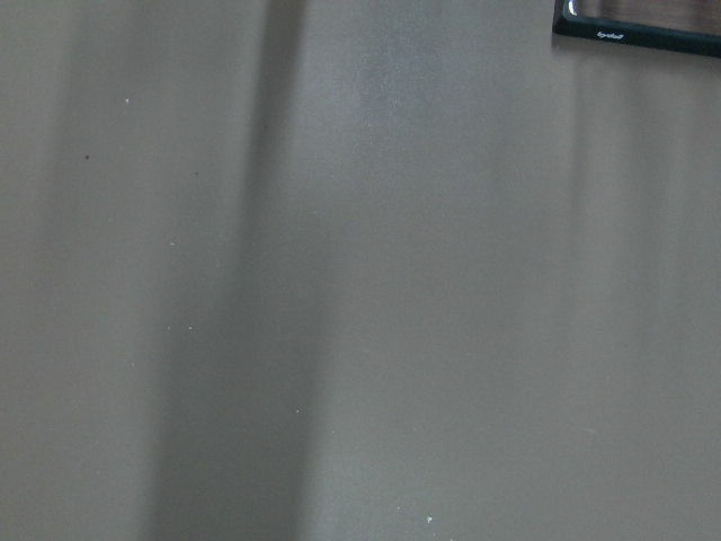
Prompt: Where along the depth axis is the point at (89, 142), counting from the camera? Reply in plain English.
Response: Close to 329mm.

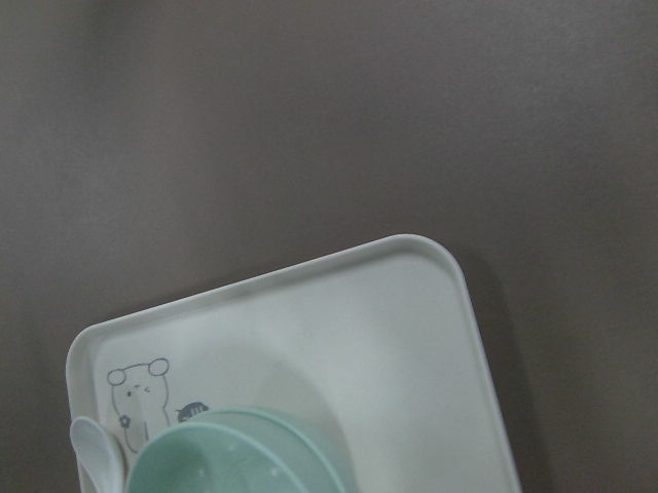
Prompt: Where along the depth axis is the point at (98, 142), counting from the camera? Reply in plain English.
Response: Close to 388mm.

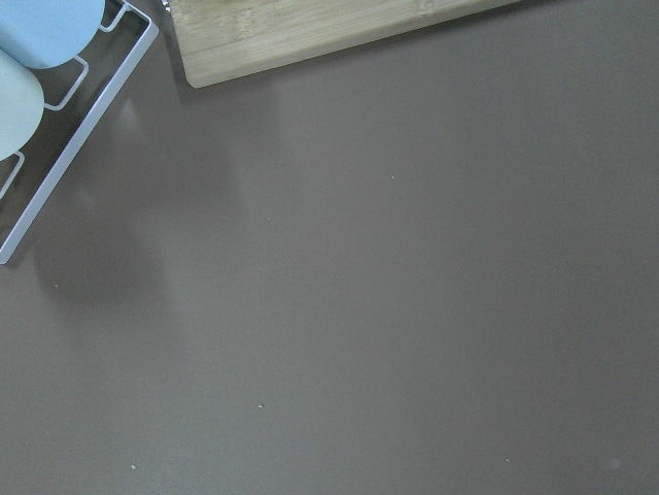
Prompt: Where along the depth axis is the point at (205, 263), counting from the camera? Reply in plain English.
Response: Close to 370mm.

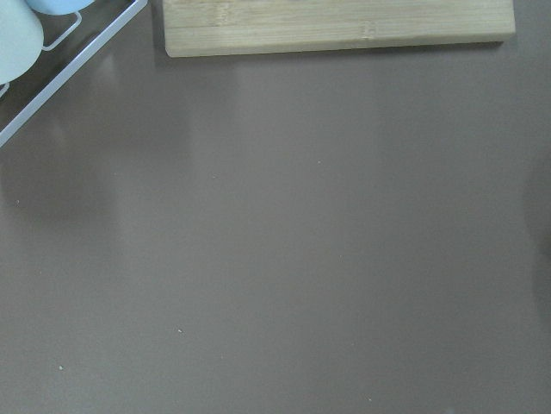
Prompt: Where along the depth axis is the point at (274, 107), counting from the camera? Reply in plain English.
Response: Close to 377mm.

